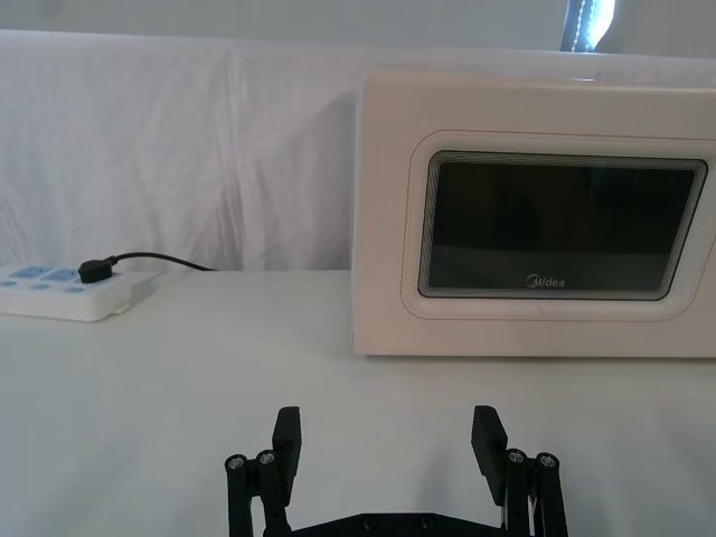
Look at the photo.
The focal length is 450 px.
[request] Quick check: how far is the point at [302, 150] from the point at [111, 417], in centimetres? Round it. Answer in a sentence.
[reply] From the point at [302, 150] to the point at [111, 417] it is 42 cm.
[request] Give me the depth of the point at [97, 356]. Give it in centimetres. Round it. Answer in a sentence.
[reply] The camera is separated from the point at [97, 356] by 41 cm.
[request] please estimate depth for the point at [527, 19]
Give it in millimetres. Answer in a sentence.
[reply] In camera coordinates, the point at [527, 19] has a depth of 816 mm.
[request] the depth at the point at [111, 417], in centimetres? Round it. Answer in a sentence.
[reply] Looking through the camera, the point at [111, 417] is about 33 cm away.
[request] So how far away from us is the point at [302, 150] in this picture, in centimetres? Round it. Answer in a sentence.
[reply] In camera coordinates, the point at [302, 150] has a depth of 63 cm.
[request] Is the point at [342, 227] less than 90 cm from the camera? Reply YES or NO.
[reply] YES
